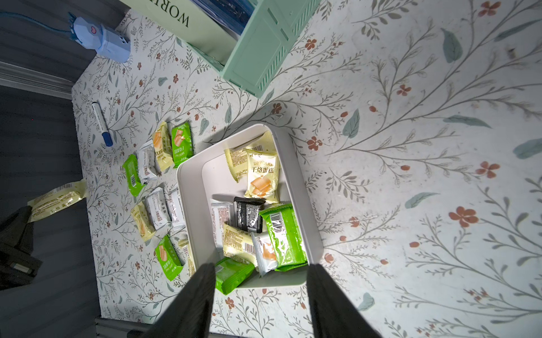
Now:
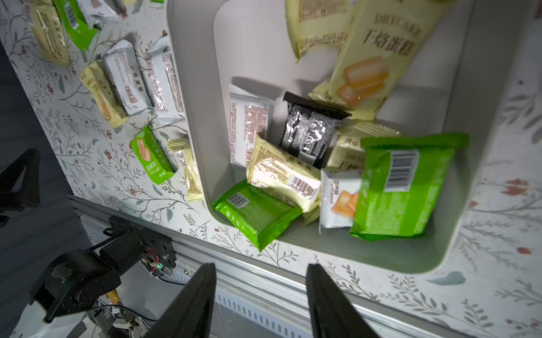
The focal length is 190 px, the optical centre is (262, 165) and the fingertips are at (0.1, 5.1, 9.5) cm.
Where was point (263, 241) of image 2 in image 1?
[226, 288]
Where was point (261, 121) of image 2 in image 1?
[226, 215]
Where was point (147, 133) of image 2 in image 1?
[166, 240]
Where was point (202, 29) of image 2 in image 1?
[196, 175]
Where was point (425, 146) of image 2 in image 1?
[282, 208]
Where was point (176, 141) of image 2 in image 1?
[183, 240]
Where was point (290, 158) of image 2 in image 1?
[241, 232]
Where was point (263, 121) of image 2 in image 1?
[227, 215]
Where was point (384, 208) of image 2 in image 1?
[281, 247]
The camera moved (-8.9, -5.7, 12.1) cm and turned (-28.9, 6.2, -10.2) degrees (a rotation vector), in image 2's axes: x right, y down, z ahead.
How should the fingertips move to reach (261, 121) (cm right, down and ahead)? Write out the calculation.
In image 1: (226, 215)
Lens distortion: small
Without the rotation = (226, 215) rotated by (28.9, -6.2, 10.2) degrees = (204, 108)
Shift in x = 204 - 261 = -57 px
Pixels from centre = 204 - 262 = -58 px
Depth = (focal length × move right - pixels from centre × move ahead) / shift = (190 × (-8.9) - (-58) × 12.1) / (-57) = (-1691 - (-701.8)) / (-57) = -989.2 / (-57) = 17.4 cm
Right of the camera ≈ -0.1 cm
Down from the camera ≈ -3.7 cm
From the fingertips = (right, down, depth) - fingertips = (-0.1, -3.7, 17.4) - (0.1, 5.1, 9.5) = (-0.2, -8.8, 7.9) cm
Between the fingers? no
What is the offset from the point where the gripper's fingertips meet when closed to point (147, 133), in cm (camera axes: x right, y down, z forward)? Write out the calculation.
In image 1: (166, 240)
Lens distortion: small, but non-square pixels can throw off triangulation
Depth ≈ 27.3 cm
Right of the camera ≈ -16.5 cm
Down from the camera ≈ -4.2 cm
From the fingertips = (right, down, depth) - fingertips = (-16.5, -4.2, 27.3) - (0.1, 5.1, 9.5) = (-16.6, -9.3, 17.8) cm
Between the fingers? no
